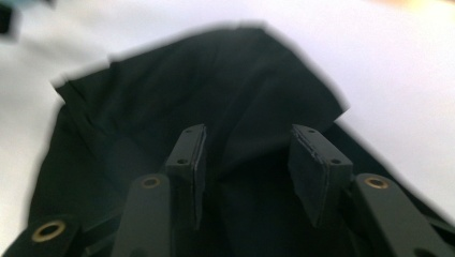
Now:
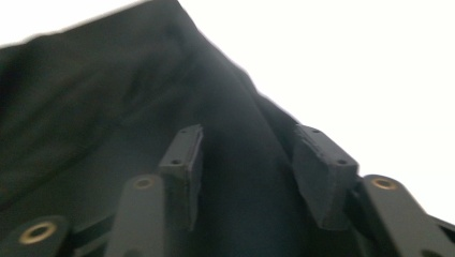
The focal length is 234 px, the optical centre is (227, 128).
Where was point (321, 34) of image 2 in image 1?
[452, 128]
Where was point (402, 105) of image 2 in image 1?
out of view
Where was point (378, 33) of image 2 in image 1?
out of view
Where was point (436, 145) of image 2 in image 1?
out of view
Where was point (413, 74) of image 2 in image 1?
out of view
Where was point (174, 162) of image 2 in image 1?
on the gripper
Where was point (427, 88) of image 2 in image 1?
out of view
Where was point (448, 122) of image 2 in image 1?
out of view
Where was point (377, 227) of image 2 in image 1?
on the gripper
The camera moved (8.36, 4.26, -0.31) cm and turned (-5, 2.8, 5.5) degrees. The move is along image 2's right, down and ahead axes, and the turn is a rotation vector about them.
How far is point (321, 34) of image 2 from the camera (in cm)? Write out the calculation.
Match in image 1: (452, 128)
Lens distortion: small
Without the rotation = (452, 128) rotated by (5, -2.8, -5.5) degrees = (431, 88)
Disparity in x = 431 − 321 = 110 px
Pixels from centre = 431 − 227 = 204 px
Depth = (focal length × move right − pixels from centre × move ahead) / disparity = (234 × 8.36 − 204 × (-0.31)) / 110 = (1956.24 − (-63.24)) / 110 = 2019.48 / 110 = 18.4 cm
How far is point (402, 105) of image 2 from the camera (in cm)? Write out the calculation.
Match in image 1: out of view, so can't triangulate
Depth ≈ 15.0 cm
